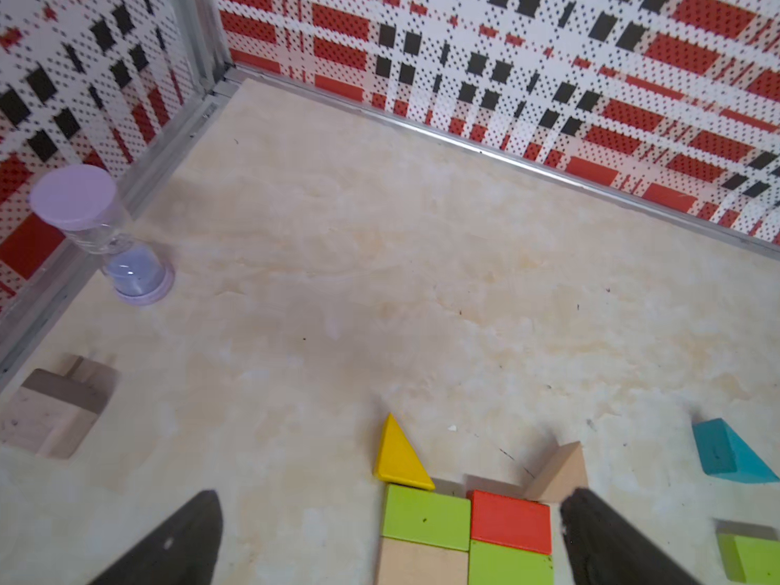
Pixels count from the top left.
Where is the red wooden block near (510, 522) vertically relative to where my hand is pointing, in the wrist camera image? 15 cm down
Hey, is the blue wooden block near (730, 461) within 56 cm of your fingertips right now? yes
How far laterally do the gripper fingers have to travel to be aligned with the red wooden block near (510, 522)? 8 cm right
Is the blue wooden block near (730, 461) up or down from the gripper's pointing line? down
